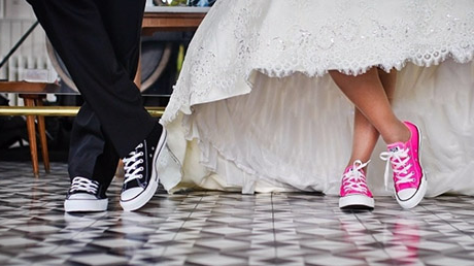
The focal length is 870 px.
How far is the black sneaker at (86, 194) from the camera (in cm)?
208.4
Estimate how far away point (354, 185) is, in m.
2.217
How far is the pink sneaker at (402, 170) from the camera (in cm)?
226.0
